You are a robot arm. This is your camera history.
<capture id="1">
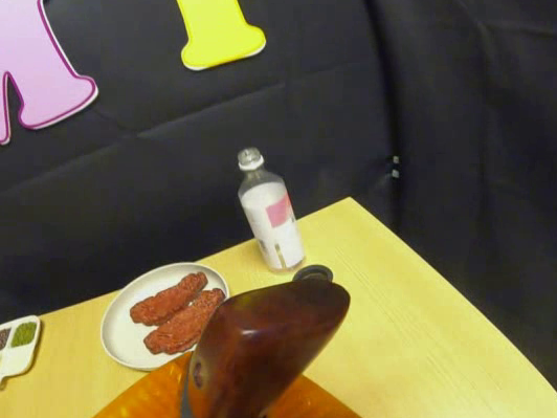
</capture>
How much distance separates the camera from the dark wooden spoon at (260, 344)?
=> Maybe 6.5cm.
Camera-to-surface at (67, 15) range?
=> Its depth is about 39.6cm.
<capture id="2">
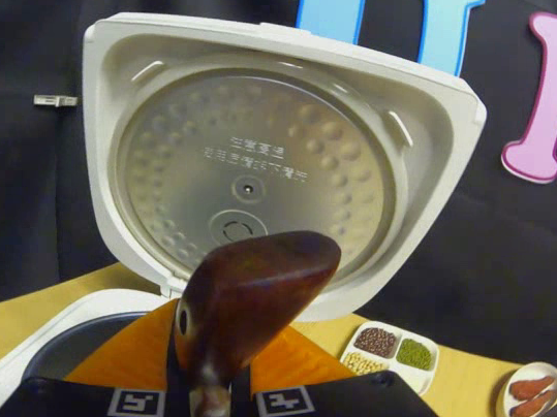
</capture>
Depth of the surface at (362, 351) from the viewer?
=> It's roughly 45.5cm from the lens.
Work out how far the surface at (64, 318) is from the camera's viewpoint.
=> 30.4cm, roughly.
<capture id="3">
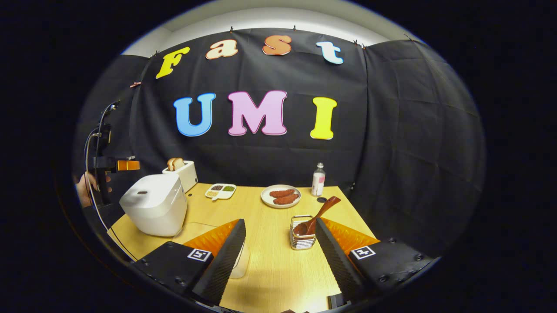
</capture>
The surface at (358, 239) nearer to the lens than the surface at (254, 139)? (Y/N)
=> Y
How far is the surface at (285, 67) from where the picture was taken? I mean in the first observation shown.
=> 62.1cm or so.
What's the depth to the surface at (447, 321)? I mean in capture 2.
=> The camera is 63.9cm from the surface at (447, 321).
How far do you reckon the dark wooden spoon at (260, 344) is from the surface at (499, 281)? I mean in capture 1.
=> Best guess: 89.1cm.
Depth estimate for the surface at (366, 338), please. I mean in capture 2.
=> Close to 48.6cm.
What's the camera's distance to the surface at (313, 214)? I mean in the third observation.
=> I'd estimate 55.8cm.
